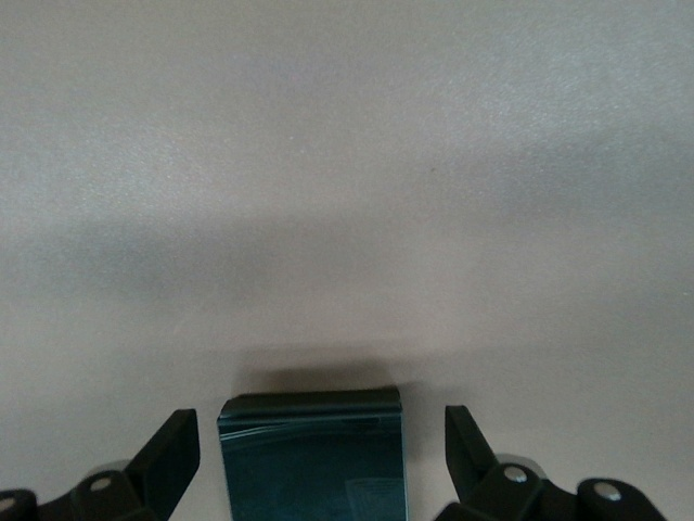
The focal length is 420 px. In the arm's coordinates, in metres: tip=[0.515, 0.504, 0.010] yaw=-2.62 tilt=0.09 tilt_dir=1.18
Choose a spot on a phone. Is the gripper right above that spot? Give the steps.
Phone: at (312, 457)
Where the gripper would land: (322, 415)
Error right in the image ≈ -0.002 m
Error up in the image ≈ -0.012 m
Image right, in the arm's axes = (cos(yaw), sin(yaw)) = (cos(-2.62), sin(-2.62)) = (-0.867, -0.498)
Image up, in the arm's axes = (-sin(yaw), cos(yaw)) = (0.498, -0.867)
Move = error right × image right + error up × image up = -0.002 × (-0.867, -0.498) + (-0.012) × (0.498, -0.867) = (-0.004, 0.011) m
Goal = tip + move = (0.515, 0.504) + (-0.004, 0.011) = (0.511, 0.515) m
Length of the move = √((-0.004)² + 0.011²) = 0.012 m
Lined up (within 0.02 m)? 0.012 < 0.02, so yes
